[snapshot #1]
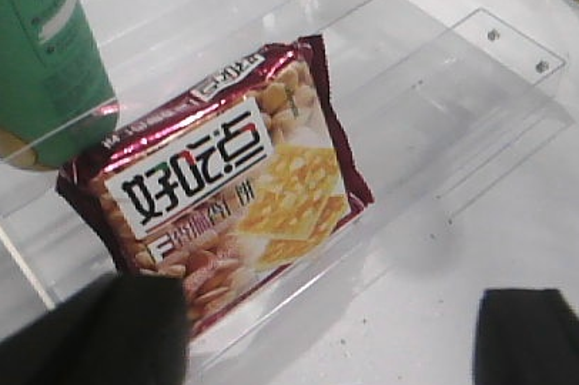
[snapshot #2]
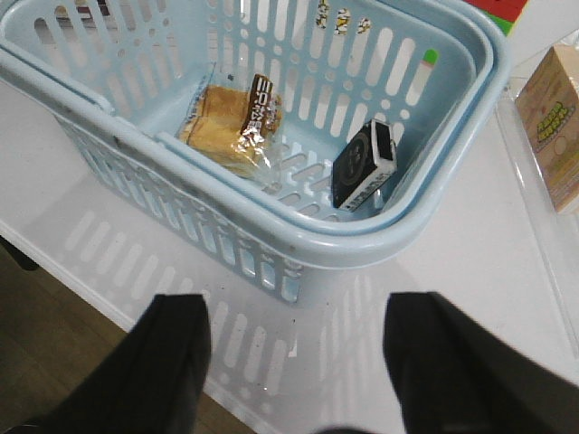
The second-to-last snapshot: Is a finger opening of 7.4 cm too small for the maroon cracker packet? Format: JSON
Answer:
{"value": true}
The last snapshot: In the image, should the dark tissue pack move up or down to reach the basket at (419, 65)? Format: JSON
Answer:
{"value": "up"}
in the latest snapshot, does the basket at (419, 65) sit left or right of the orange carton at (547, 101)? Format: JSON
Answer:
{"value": "left"}
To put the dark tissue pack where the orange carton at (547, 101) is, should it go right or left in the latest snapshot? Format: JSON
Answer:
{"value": "right"}
